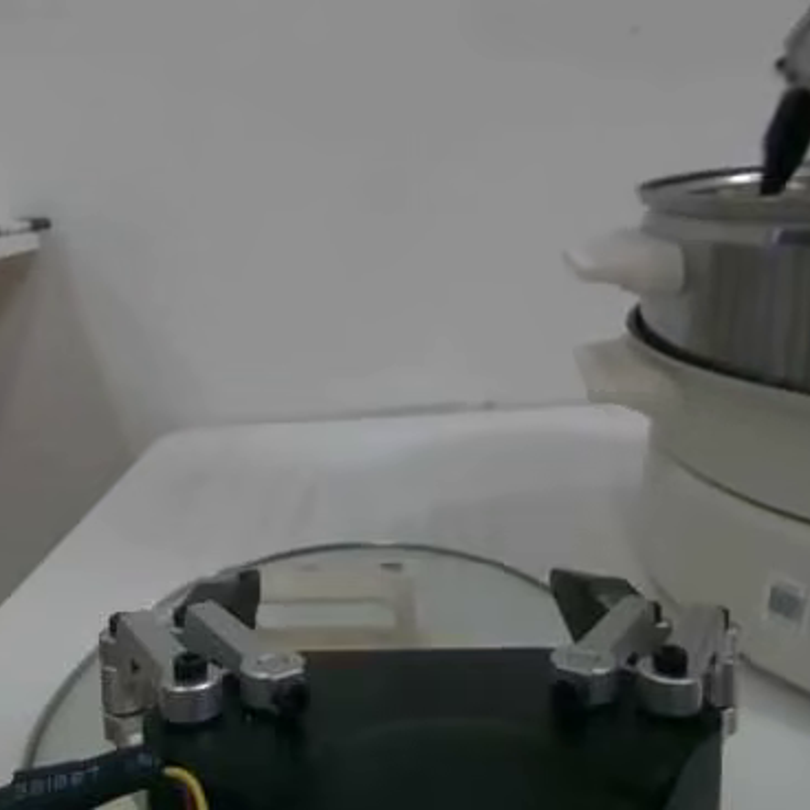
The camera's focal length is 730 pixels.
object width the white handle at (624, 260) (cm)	5
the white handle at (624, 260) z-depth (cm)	33
